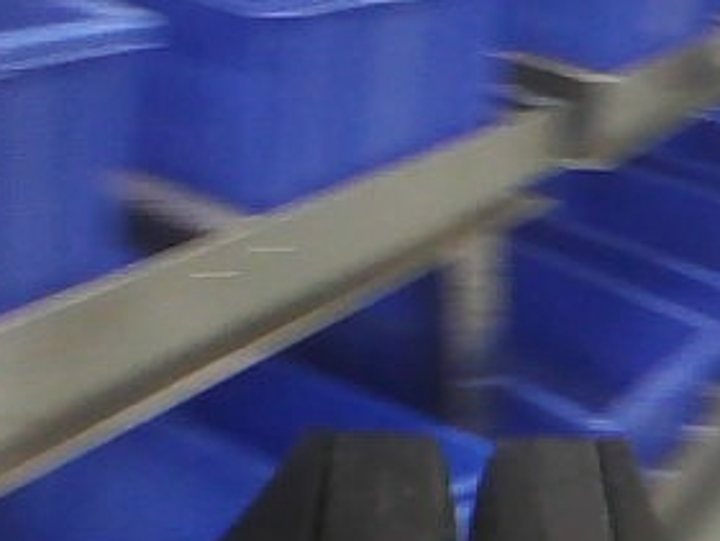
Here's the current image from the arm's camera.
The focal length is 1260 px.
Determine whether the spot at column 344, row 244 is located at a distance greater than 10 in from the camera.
Yes

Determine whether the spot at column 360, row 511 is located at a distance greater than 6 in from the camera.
No

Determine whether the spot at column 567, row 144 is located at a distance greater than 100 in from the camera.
No

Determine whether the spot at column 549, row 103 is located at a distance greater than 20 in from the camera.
Yes

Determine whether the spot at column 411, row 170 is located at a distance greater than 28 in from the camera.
Yes

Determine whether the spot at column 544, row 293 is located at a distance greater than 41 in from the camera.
Yes

